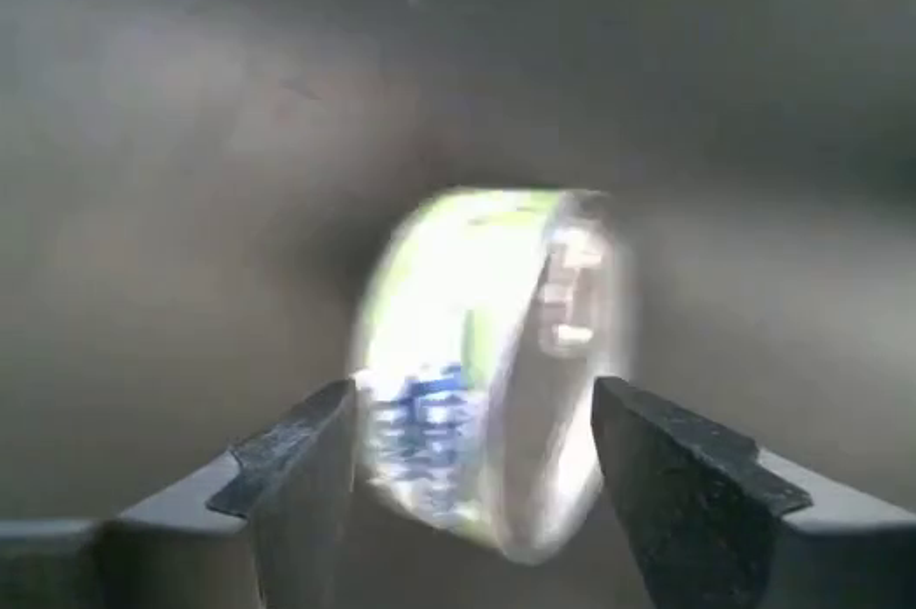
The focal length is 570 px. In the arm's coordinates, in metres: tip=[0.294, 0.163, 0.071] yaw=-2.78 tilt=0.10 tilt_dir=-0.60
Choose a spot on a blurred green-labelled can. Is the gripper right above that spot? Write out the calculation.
Blurred green-labelled can: at (491, 382)
Spot straight below the gripper: (483, 382)
Gap right in the picture ≈ 0.002 m
Gap up in the picture ≈ -0.001 m
Picture right, in the arm's axes = (cos(yaw), sin(yaw)) = (cos(-2.78), sin(-2.78)) = (-0.935, -0.354)
Picture up, in the arm's axes = (-sin(yaw), cos(yaw)) = (0.354, -0.935)
Move = gap right * picture right + gap up * picture up = 0.002 * (-0.935, -0.354) + (-0.001) * (0.354, -0.935) = (-0.002, 0.000) m
Target = tip + move = (0.294, 0.163) + (-0.002, 0.000) = (0.292, 0.163) m
Length of the move = sqrt((-0.002)^2 + 0.000^2) = 0.002 m
Lined up (within 0.02 m)? 0.002 < 0.02, so yes
